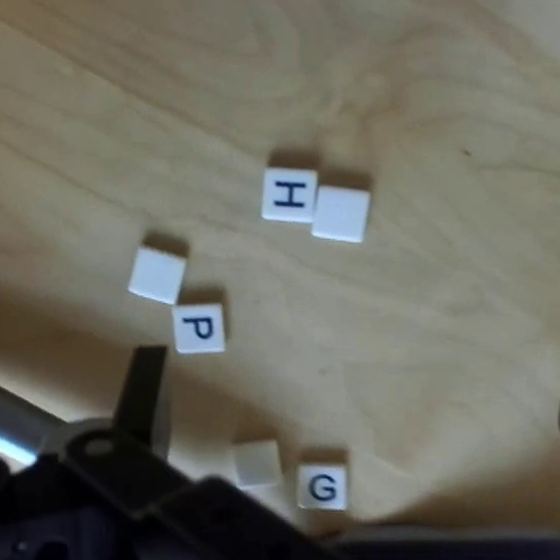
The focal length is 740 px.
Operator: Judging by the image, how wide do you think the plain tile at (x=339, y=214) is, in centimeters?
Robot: Around 1.9 centimeters across.
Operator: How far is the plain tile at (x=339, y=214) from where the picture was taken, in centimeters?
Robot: Close to 26.6 centimeters.
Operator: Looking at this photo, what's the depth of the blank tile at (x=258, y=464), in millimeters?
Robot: I'd estimate 293 millimeters.
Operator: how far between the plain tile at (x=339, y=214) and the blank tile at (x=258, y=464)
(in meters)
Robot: About 0.105 meters apart.
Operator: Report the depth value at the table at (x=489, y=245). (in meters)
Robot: Maybe 0.266 meters.
